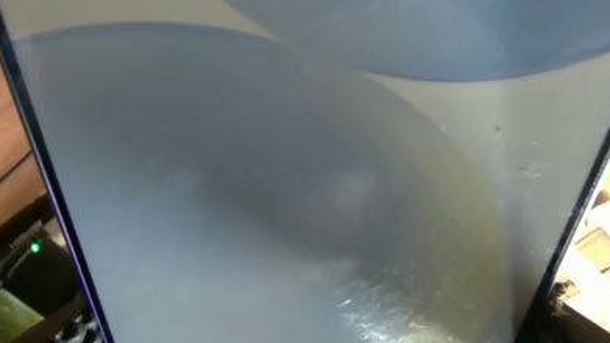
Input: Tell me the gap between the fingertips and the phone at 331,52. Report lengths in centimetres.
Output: 5.7 centimetres in a straight line.
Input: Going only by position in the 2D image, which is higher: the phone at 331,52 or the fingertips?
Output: The phone at 331,52 is higher in the 2D image.
